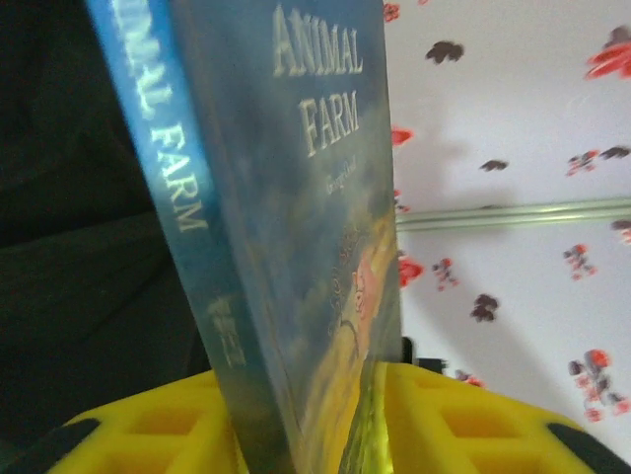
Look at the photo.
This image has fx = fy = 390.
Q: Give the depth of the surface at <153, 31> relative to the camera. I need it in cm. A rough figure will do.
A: 4 centimeters.
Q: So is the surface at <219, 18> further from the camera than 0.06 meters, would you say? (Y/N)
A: N.
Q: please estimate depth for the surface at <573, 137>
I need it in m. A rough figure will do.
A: 0.57 meters.
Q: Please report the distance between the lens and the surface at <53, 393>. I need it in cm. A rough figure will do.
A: 24 centimeters.
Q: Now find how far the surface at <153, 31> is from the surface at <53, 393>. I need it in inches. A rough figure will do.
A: 11 inches.
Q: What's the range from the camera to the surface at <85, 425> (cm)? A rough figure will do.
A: 6 centimeters.
